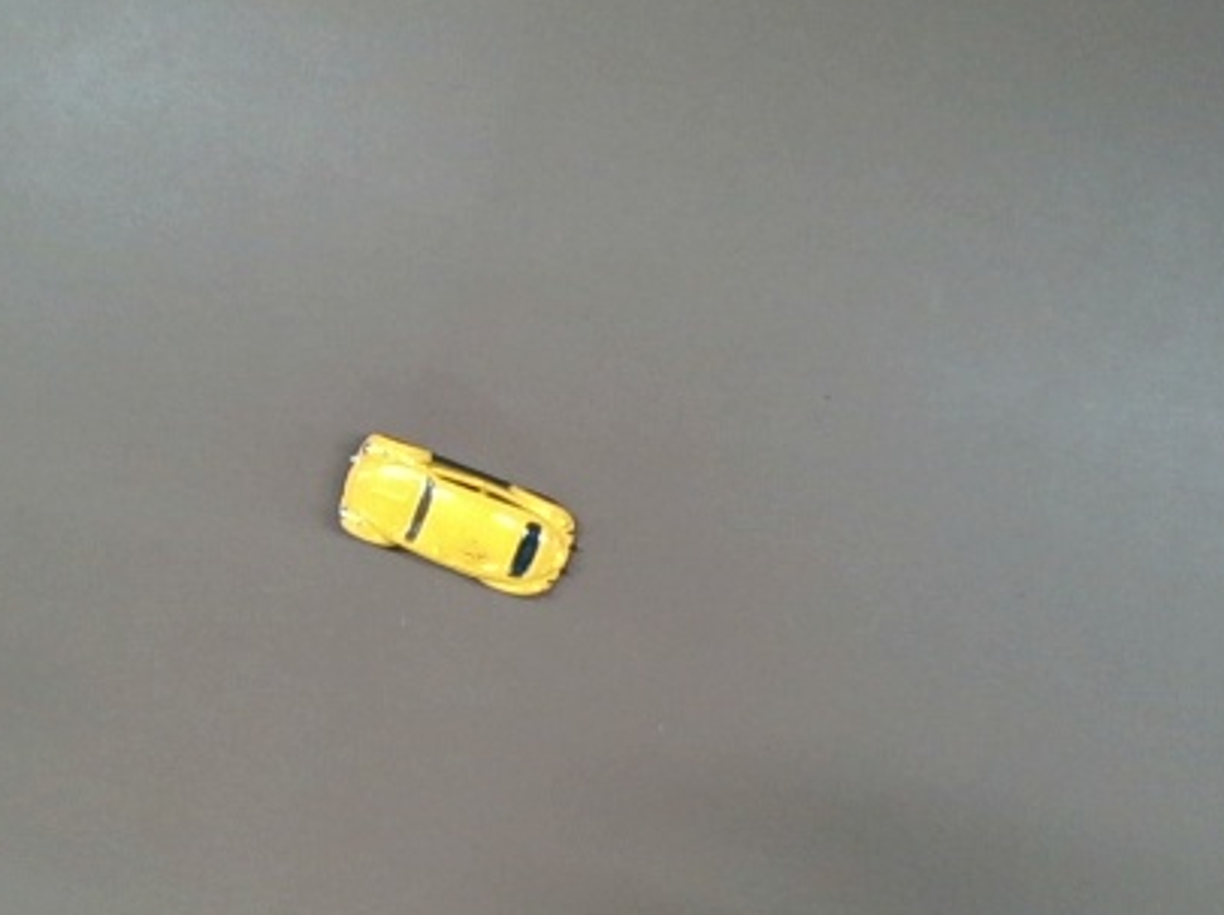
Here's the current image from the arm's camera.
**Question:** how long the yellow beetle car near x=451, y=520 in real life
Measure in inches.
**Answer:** around 4.3 in

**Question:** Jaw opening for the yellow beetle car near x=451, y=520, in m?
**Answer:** around 0.045 m

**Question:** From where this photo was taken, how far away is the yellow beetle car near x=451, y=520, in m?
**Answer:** around 0.518 m

